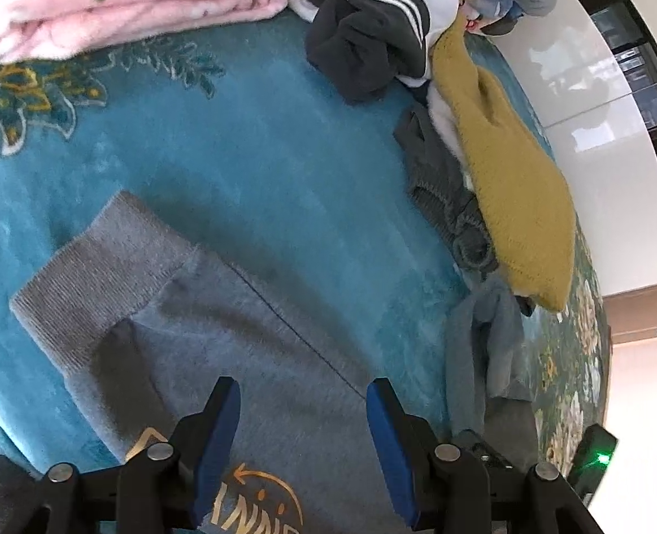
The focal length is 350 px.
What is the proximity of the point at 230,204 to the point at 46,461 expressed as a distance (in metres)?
0.21

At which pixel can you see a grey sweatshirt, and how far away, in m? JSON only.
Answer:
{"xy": [238, 342], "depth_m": 0.199}

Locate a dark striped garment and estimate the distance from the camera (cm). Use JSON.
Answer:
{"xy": [379, 32], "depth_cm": 29.6}

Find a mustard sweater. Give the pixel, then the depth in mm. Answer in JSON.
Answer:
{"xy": [514, 178], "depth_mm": 340}

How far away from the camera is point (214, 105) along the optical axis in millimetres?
252

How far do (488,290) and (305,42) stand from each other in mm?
361

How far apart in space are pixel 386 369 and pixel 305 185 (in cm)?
17.7

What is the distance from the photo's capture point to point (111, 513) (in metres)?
0.06

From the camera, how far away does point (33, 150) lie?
0.15m

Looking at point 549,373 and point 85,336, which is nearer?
point 85,336

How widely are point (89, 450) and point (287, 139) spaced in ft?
0.93

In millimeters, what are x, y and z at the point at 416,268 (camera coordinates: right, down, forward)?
(95, 1, 365)

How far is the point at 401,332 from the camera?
1.059 feet

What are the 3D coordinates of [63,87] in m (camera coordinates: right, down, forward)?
(-0.185, -0.134, 0.168)

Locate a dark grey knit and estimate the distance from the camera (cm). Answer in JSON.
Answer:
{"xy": [440, 201], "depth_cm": 39.0}

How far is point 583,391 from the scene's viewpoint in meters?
0.81

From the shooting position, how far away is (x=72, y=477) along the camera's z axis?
54mm

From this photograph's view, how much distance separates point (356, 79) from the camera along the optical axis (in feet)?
1.10

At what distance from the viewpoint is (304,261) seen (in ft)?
0.89

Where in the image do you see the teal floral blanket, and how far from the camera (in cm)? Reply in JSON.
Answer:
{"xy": [208, 151], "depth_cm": 23.8}

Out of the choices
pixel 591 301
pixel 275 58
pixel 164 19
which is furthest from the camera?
pixel 591 301

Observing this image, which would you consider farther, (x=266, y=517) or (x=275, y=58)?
(x=275, y=58)
